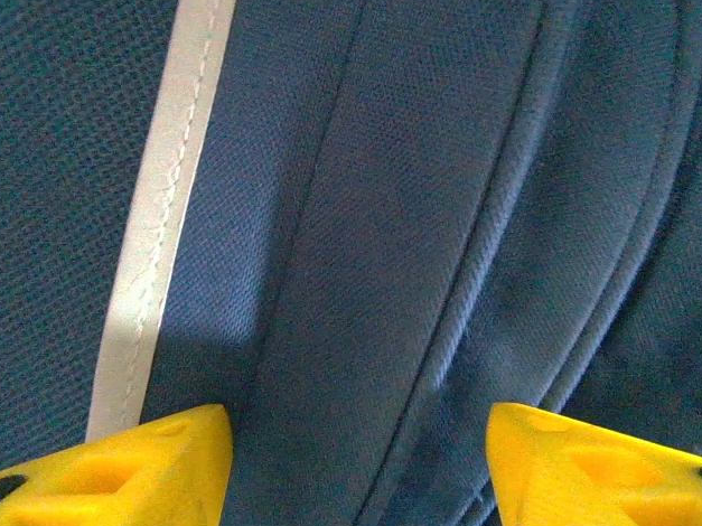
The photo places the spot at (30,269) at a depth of 8.7 cm.
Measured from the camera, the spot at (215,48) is 7.7 cm away.
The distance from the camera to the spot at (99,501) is 5.9 cm.
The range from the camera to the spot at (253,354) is 9.2 cm.
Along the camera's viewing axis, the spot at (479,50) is 7.9 cm out.
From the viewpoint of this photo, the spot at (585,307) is 9.7 cm away.
